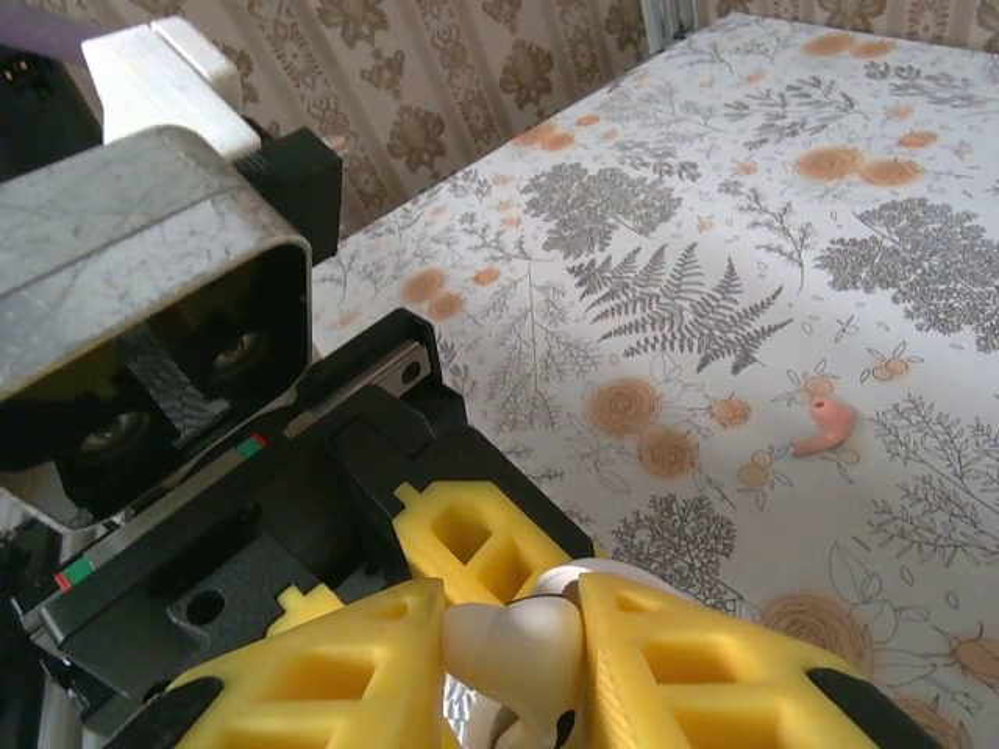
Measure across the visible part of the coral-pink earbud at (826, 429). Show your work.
Real size ≈ 2.6 cm
Edge pixels: (816, 452), (839, 401)
Size in the image = √((839 - 816)² + (452 - 401)²) = 56 px
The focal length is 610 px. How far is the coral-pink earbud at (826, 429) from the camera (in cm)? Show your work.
Distance from the camera = focal length × real size / size in the image = 610 × 2.6 / 56 = 28.3 cm
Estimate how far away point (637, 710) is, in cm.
5.7
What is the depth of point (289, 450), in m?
0.120
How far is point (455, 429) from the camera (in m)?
0.125
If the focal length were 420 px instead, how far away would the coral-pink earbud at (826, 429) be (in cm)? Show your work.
Distance from the camera = focal length × real size / size in the image = 420 × 2.6 / 56 = 19.5 cm
